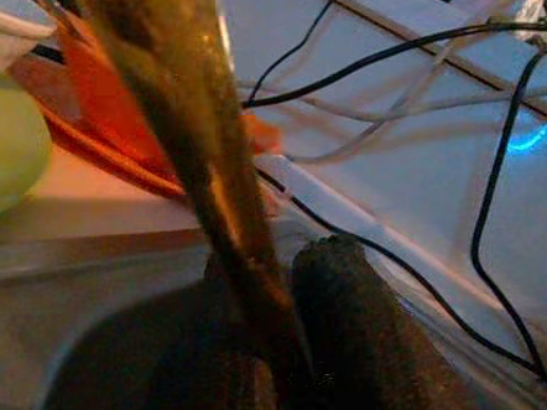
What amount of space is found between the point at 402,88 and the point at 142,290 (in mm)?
357

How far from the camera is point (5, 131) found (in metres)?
0.234

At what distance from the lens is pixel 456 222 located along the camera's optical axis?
1.550 feet

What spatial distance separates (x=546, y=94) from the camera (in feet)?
1.337

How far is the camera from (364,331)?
6.6 cm

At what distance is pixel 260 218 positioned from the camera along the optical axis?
64 millimetres

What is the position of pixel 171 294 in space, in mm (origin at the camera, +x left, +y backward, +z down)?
(49, -234, 43)

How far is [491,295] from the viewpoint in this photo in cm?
45.7

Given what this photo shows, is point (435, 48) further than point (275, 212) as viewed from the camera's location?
Yes

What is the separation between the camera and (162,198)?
322 millimetres

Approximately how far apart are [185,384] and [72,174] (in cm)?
23.9

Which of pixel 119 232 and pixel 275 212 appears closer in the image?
pixel 119 232

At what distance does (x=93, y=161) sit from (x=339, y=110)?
275 millimetres

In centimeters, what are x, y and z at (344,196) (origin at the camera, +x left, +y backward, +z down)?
(-7.3, -51.4, -0.9)

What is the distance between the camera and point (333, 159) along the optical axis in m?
0.515

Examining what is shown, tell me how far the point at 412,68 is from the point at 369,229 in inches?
6.35

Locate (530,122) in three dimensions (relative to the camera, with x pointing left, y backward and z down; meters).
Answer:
(-0.230, -0.450, -0.074)

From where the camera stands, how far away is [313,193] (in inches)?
20.24

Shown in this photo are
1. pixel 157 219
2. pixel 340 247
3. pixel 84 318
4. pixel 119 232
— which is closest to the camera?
pixel 340 247

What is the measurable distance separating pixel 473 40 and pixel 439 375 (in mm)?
448

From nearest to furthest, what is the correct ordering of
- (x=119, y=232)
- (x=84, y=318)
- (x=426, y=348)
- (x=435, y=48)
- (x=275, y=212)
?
(x=426, y=348) → (x=84, y=318) → (x=119, y=232) → (x=275, y=212) → (x=435, y=48)

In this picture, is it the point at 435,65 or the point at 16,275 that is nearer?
the point at 16,275

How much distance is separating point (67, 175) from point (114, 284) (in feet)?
0.310
